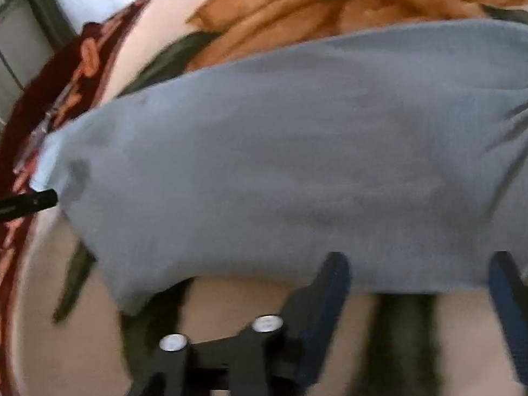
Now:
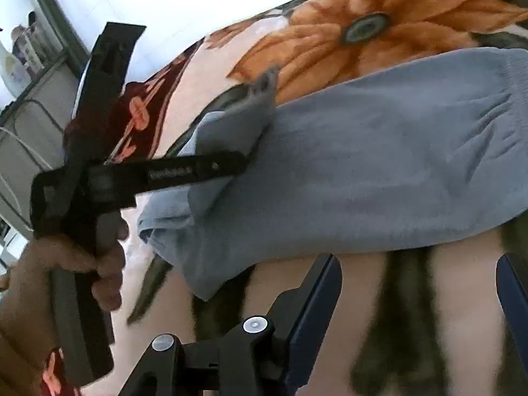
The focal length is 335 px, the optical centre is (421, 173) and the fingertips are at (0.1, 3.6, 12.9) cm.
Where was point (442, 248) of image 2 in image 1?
[451, 296]
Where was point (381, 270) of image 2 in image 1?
[367, 316]
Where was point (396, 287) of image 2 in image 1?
[385, 340]
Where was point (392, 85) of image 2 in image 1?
[385, 52]
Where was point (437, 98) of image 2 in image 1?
[448, 79]
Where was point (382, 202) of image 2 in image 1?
[368, 218]
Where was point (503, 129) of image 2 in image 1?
out of view
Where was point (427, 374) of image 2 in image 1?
out of view
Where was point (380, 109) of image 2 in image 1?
[369, 83]
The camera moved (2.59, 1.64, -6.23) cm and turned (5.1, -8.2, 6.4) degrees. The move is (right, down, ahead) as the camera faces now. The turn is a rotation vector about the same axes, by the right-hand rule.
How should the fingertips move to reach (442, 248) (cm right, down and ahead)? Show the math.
In image 1: (451, 296)
Lens distortion: small
Corrected for the turn = (451, 296) rotated by (-5.1, 8.2, -6.4) degrees = (519, 328)
Parallax in y = 328 - 248 = 80 px
Pixels from centre = 328 - 173 = 155 px
Depth = (focal length * move down - pixels from centre * move ahead) / parallax = (335 * 1.64 - 155 * (-6.23)) / 80 = (549.4 - (-965.65)) / 80 = 1515.05 / 80 = 18.9 cm
Right of the camera = (x - centre x) * depth / focal length = (442 - 421) * 18.9 / 335 = 1.2 cm
Down from the camera = (y - centre y) * depth / focal length = (248 - 173) * 18.9 / 335 = 4.2 cm
From the fingertips = (right, down, depth) - fingertips = (1.2, 4.2, 18.9) - (0.1, 3.6, 12.9) = (1.1, 0.6, 6.0) cm
Would closing now pinch that exact spot? no
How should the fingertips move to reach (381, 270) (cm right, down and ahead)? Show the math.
In image 1: (367, 316)
Lens distortion: large, but it mostly cancels out here
Corrected for the turn = (367, 316) rotated by (-5.1, 8.2, -6.4) degrees = (433, 354)
Parallax in y = 354 - 270 = 84 px
Pixels from centre = 354 - 173 = 181 px
Depth = (focal length * move down - pixels from centre * move ahead) / parallax = (335 * 1.64 - 181 * (-6.23)) / 84 = (549.4 - (-1127.63)) / 84 = 1677.03 / 84 = 20.0 cm
Right of the camera: about -2.4 cm
Down from the camera: about 6.0 cm
From the fingertips = (right, down, depth) - fingertips = (-2.4, 6.0, 20.0) - (0.1, 3.6, 12.9) = (-2.5, 2.4, 7.1) cm
Would closing now pinch that exact spot? no
